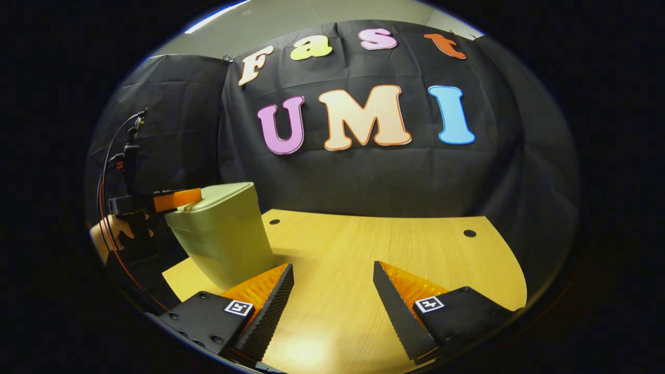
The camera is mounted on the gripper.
Tell me the distance from the viewpoint to the surface at (260, 150). Give it in centimeters. Leave out the unit.
Answer:
81.8
Quick one: the wooden table located at (363, 250) nearer the lens than the surface at (373, 160)? (Y/N)
Answer:
Y
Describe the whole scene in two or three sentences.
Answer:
A fisheye view looks across a light wooden table toward a black cloth backdrop with colorful letters spelling "Fast UMI". A pale green container stands at the left of the table, with an orange and black gripper-like device reaching toward it from the left side. Two black and orange gripper fingers with small square markers on them extend into the view from the bottom.
Can you estimate how far the surface at (213, 247) is from the wooden table located at (363, 250)? Give it in centimeters. Leave out the unit.
Answer:
42.2
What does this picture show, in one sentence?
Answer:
It shows a wide-angle view from a gripper over a wooden table, with a greenish container on the left and colorful letters on a black backdrop behind.
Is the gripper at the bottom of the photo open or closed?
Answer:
The gripper is open.
